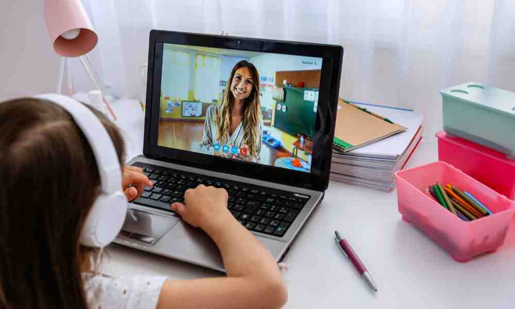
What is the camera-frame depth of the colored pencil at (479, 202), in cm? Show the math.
Opposite edges: (464, 191), (491, 214)
True span parallel to the image plane ≈ 5.5 cm
Span in the image = √((491 - 464)² + (214 - 191)²) = 35 px
Focal length ≈ 470 px
Distance from the camera = focal length · true span / span in the image = 470 · 5.5 / 35 = 73.9 cm
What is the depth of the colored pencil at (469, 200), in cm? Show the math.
Opposite edges: (453, 186), (489, 214)
True span parallel to the image plane ≈ 7.0 cm
Span in the image = √((489 - 453)² + (214 - 186)²) = 46 px
Distance from the camera = focal length · true span / span in the image = 470 · 7.0 / 46 = 71.5 cm
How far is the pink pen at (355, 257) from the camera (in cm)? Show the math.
Opposite edges: (334, 231), (376, 291)
True span parallel to the image plane ≈ 10.6 cm
Span in the image = √((376 - 334)² + (291 - 231)²) = 73 px
Distance from the camera = focal length · true span / span in the image = 470 · 10.6 / 73 = 68.2 cm
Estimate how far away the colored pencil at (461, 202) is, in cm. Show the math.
Opposite edges: (440, 186), (485, 216)
True span parallel to the image plane ≈ 8.3 cm
Span in the image = √((485 - 440)² + (216 - 186)²) = 54 px
Distance from the camera = focal length · true span / span in the image = 470 · 8.3 / 54 = 72.2 cm
